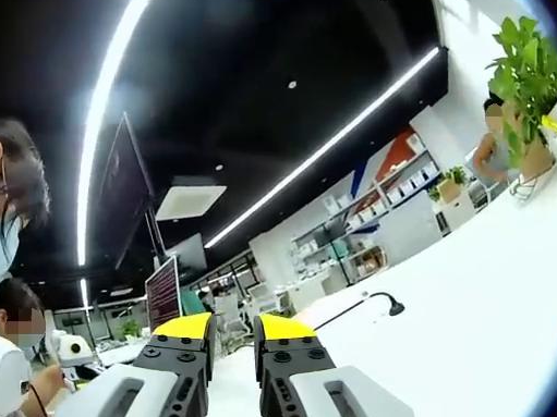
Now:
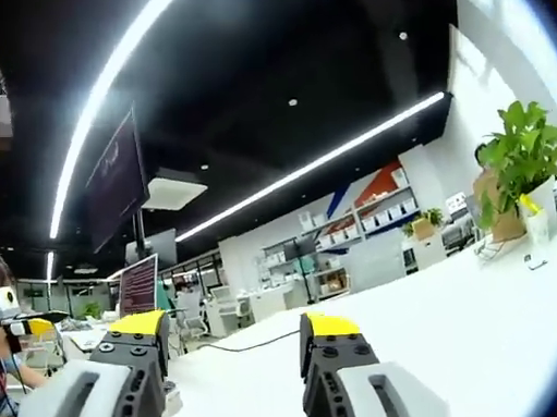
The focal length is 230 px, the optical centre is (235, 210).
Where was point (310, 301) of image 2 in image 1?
[349, 284]
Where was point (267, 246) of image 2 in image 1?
[298, 237]
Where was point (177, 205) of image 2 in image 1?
[199, 211]
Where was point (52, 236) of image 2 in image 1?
[81, 263]
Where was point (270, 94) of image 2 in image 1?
[266, 79]
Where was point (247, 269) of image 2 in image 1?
[282, 263]
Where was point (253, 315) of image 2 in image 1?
[294, 308]
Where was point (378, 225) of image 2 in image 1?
[404, 196]
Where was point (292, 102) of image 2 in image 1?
[292, 85]
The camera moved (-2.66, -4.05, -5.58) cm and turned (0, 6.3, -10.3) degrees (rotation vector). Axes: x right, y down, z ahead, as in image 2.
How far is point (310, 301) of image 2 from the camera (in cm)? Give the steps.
Same point in image 1: (349, 284)
Lens distortion: too large to triangulate
Depth by eye: about 384.3 cm
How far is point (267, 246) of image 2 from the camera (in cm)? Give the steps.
Same point in image 1: (298, 237)
Lens distortion: small
With the camera's turn undone = (298, 237) rotated by (0, -6.3, 10.3) degrees = (266, 245)
Parallax in x = 266 - 267 = -1 px, too small to triangulate
Depth by eye: about 538.4 cm
